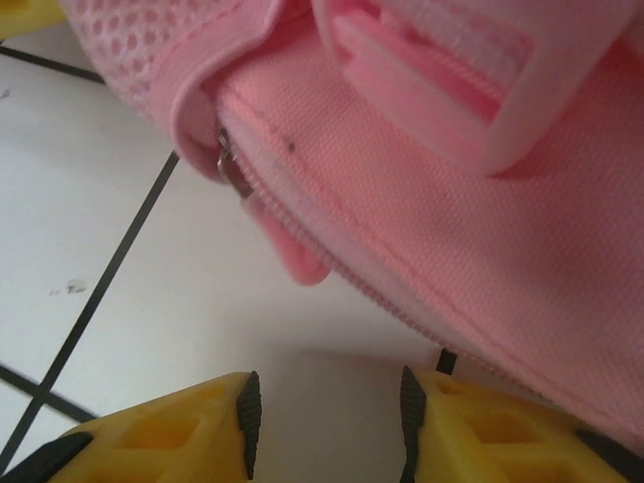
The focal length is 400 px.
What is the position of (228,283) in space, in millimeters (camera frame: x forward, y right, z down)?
(115, -27, 11)

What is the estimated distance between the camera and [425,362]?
101mm

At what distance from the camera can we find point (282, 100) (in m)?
0.061

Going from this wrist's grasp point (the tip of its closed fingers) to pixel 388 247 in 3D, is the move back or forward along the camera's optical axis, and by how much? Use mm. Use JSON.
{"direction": "back", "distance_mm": 34}

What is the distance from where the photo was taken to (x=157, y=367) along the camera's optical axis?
0.110m

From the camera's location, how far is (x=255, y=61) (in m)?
0.063

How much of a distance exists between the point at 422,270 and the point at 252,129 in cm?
3.4

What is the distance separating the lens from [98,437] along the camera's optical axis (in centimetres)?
6.4

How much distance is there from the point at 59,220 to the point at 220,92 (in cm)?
9.7

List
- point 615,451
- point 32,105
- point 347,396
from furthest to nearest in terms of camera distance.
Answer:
point 32,105, point 347,396, point 615,451

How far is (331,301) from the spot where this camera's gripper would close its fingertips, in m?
0.025

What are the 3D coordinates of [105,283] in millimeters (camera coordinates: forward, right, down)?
(120, -66, 11)

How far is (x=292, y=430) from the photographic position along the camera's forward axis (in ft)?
0.329

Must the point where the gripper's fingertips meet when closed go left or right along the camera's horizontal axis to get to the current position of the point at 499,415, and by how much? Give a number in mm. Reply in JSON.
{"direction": "right", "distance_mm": 29}

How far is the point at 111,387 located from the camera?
0.109 metres

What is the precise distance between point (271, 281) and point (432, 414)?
0.194ft

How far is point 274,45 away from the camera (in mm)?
63

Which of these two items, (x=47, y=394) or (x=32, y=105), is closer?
(x=47, y=394)

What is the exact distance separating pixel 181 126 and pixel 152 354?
7.1 centimetres

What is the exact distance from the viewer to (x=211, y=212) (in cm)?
12.3

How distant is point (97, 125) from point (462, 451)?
14.9 centimetres

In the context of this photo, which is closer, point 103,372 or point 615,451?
point 615,451

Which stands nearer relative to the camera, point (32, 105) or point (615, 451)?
point (615, 451)

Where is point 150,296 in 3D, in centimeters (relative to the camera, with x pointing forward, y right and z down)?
(11.7, -5.0, 1.5)

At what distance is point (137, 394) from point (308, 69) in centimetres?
9.5

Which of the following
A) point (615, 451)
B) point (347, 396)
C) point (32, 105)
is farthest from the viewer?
point (32, 105)

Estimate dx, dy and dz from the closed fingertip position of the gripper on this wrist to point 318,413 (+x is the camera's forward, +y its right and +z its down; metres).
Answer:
(0.008, -0.003, 0.008)
